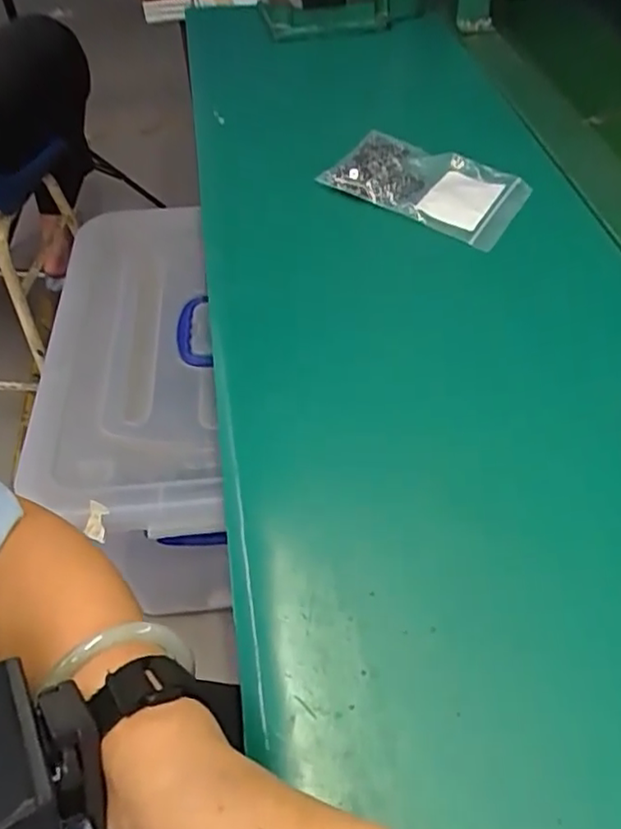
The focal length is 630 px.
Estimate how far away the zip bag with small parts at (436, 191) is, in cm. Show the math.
Endpoints: (350, 151), (513, 220)
Actual size: about 14.4 cm
Apparent size = sqrt((513 - 350)^2 + (220 - 151)^2) = 177 px
Depth = focal length * actual size / apparent size = 630 * 14.4 / 177 = 51.3 cm
